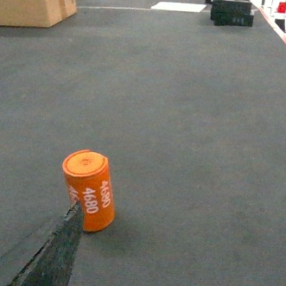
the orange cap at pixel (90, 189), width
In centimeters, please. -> ~4 centimeters
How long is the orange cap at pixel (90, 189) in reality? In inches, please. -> ~4 inches
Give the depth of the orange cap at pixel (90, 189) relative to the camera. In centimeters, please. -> ~35 centimeters
